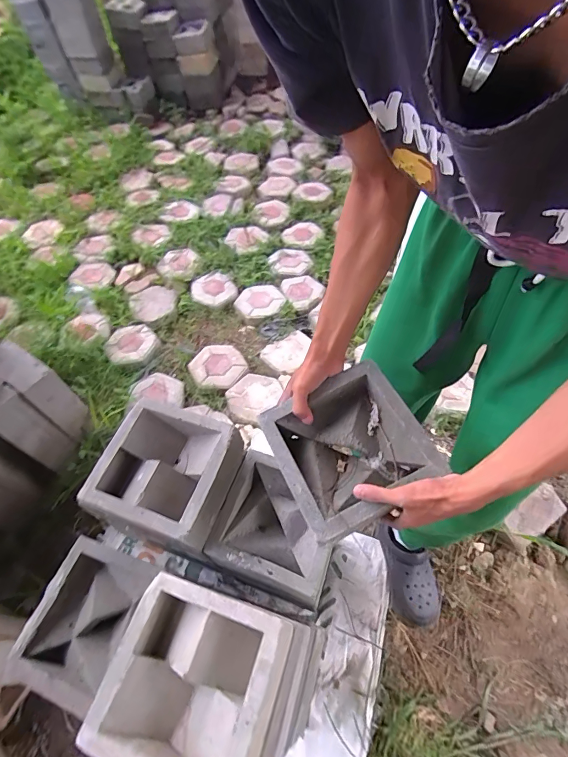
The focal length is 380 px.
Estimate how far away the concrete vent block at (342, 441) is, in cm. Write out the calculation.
Edge pixels: (291, 494), (422, 425)
Physical span ≈ 21.3 cm
Span in the image = sqrt((422 - 291)^2 + (494 - 425)^2) = 148 px
Distance from the camera = focal length * physical span / span in the image = 380 * 21.3 / 148 = 54.7 cm
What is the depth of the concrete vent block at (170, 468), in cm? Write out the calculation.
Edge pixels: (189, 410), (133, 537)
Physical span ≈ 24.2 cm
Span in the image = sqrt((189 - 133)^2 + (537 - 410)^2) = 139 px
Distance from the camera = focal length * physical span / span in the image = 380 * 24.2 / 139 = 66.2 cm
